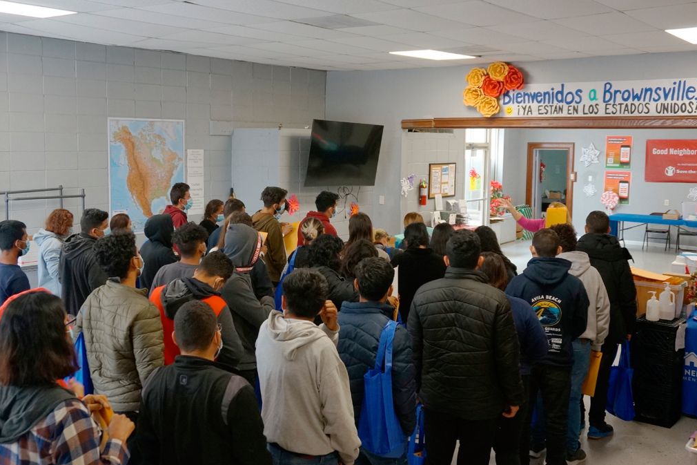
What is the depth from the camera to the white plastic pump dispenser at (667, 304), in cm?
507.8
